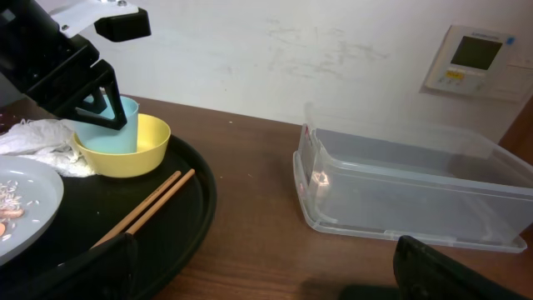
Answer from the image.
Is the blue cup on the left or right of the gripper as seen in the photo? left
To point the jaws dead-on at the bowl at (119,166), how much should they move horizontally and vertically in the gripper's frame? 18.3 centimetres to the left, then 8.9 centimetres down
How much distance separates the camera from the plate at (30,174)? 32.0 centimetres
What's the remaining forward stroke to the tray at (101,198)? 19.6 centimetres
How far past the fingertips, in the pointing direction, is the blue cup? 22.6 centimetres
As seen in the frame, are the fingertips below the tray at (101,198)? yes
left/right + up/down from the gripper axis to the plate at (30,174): 28.1 centimetres to the left, then 9.0 centimetres down
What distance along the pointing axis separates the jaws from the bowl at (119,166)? 22.5 centimetres
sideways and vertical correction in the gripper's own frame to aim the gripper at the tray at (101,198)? 19.7 centimetres to the left, then 11.7 centimetres down
